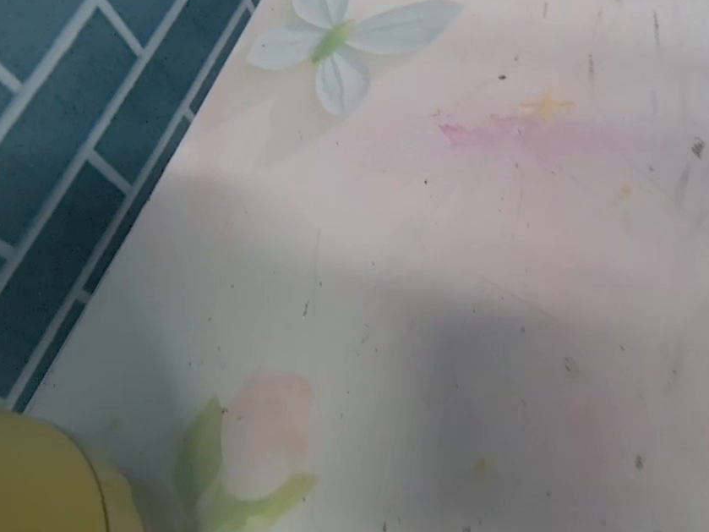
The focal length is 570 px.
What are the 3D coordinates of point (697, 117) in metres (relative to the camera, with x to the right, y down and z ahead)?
(0.146, -0.059, 0.221)

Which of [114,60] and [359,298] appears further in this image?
[114,60]

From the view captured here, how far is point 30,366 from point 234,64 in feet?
0.599

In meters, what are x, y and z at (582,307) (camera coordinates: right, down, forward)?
(0.086, 0.015, 0.205)

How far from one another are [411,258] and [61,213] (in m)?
0.210

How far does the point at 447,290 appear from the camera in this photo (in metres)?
0.226

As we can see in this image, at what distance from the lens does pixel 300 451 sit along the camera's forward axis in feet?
0.719

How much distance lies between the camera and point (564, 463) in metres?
0.186

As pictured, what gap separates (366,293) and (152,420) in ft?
0.320

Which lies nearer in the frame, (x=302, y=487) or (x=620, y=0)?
(x=302, y=487)

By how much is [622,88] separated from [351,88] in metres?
0.132

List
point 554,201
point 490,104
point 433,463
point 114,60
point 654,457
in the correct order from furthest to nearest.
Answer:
point 114,60 → point 490,104 → point 554,201 → point 433,463 → point 654,457

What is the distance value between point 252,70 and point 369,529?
0.226 m

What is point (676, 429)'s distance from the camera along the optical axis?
7.03 inches

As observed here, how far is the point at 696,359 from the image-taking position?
18.4cm

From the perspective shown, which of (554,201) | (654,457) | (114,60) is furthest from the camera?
(114,60)

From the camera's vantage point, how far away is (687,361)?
185mm

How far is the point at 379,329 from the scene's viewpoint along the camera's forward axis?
0.228m

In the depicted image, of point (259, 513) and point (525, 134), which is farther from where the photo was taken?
point (525, 134)

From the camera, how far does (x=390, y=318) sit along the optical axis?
0.229 m

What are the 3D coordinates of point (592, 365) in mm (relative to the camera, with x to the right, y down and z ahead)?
(86, 34, 195)

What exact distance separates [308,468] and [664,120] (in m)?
0.195

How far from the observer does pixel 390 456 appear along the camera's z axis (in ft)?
0.680
